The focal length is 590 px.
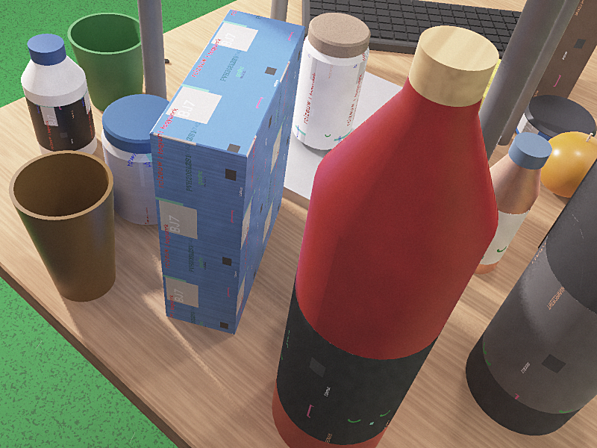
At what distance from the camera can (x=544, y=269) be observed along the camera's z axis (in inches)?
14.58

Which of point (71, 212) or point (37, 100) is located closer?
point (71, 212)

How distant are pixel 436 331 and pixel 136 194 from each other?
12.04 inches

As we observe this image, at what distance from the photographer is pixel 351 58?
21.56 inches

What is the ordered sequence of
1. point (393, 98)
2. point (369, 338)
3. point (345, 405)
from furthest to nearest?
point (345, 405) → point (369, 338) → point (393, 98)

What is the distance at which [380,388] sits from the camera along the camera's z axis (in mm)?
334

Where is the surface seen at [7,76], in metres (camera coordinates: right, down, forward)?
(-0.871, -0.440, 1.772)

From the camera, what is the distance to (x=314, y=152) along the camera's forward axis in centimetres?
62.4

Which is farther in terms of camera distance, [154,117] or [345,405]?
[154,117]

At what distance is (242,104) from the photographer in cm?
37.0

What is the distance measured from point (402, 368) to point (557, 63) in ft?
1.814

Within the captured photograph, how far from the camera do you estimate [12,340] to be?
121.2 cm

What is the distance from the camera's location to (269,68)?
0.399 meters

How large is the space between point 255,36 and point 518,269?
1.088 feet

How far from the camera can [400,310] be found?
27.3 centimetres

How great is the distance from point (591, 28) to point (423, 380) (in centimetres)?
47.6

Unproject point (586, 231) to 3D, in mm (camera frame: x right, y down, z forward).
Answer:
(160, 4, 330)
